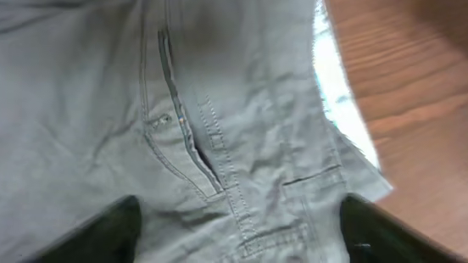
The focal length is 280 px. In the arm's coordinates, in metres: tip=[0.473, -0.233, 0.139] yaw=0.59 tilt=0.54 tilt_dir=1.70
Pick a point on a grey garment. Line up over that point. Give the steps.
Grey garment: pixel (143, 96)
Going straight down, the gripper lands at: (196, 154)
Error right in the image ≈ -0.043 m
Error up in the image ≈ 0.048 m
Image right, in the arm's axes = (cos(yaw), sin(yaw)) = (cos(0.59), sin(0.59)) = (0.831, 0.556)
Image up, in the arm's axes = (-sin(yaw), cos(yaw)) = (-0.556, 0.831)
Move = error right · image right + error up · image up = -0.043 · (0.831, 0.556) + 0.048 · (-0.556, 0.831) = (-0.062, 0.016) m
Target = tip + move = (0.473, -0.233) + (-0.062, 0.016) = (0.411, -0.217) m
Length of the move = √((-0.062)² + 0.016²) = 0.064 m
Lined up before moving (within 0.02 m)? 0.064 ≥ 0.02, so no
